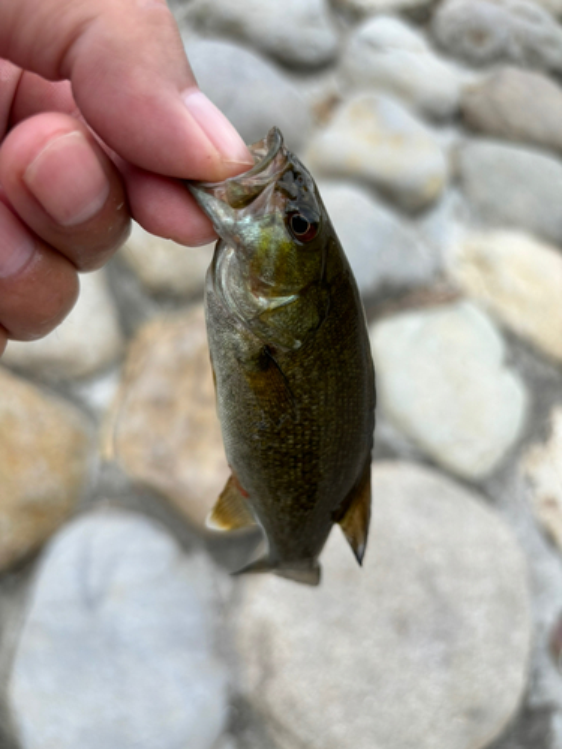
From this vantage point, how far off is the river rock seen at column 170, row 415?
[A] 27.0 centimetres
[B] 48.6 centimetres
B
